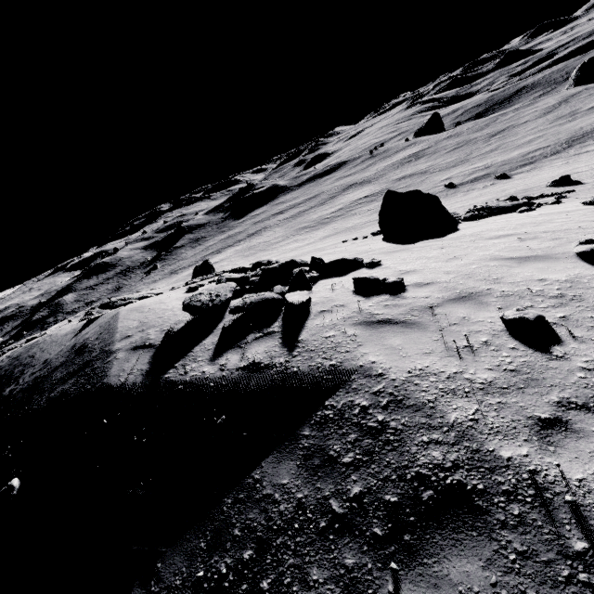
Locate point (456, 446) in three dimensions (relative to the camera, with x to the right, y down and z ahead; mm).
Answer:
(1651, 1554, 3080)

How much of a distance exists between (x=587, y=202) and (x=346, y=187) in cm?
7065

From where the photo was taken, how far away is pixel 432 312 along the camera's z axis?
5.48m

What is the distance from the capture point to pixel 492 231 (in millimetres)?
10258

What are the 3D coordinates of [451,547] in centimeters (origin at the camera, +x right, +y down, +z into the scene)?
(130, 211, 251)

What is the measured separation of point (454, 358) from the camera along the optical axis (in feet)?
13.6

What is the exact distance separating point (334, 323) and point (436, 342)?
1920mm

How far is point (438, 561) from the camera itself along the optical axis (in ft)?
8.13

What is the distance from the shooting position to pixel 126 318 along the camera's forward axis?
10.2 m

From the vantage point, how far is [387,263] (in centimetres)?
907

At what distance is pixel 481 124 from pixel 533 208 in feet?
258

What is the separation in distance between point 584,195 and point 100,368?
22.2 metres

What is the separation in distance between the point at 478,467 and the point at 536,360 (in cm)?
183

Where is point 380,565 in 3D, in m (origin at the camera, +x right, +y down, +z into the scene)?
(0.74, 2.36, 2.61)

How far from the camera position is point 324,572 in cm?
274

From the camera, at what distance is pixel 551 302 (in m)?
5.00

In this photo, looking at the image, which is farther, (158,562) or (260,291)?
(260,291)

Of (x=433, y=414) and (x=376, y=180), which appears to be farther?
(x=376, y=180)

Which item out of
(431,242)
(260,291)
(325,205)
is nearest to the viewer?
(260,291)

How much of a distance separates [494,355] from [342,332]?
2.34 m

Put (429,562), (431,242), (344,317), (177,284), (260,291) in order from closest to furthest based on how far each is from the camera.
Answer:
1. (429,562)
2. (344,317)
3. (260,291)
4. (431,242)
5. (177,284)

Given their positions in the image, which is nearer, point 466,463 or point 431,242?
point 466,463

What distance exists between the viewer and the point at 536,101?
68000 millimetres
